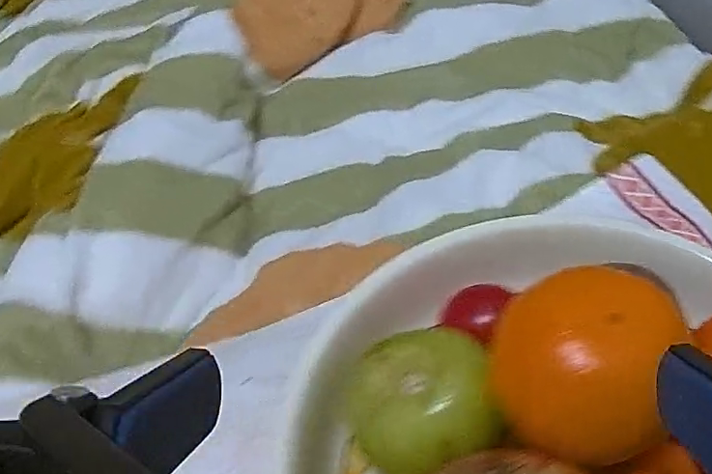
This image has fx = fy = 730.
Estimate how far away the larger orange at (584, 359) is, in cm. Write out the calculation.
True span ≈ 5.5 cm
Opposite edges: (561, 458), (606, 266)
Span in pixels = √((606 − 561)² + (458 − 266)²) = 197 px
Depth = focal length × true span ÷ span in pixels = 730 × 5.5 ÷ 197 = 20.4 cm
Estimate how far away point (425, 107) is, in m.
0.693
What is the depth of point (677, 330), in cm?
19.1
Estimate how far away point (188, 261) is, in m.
0.515
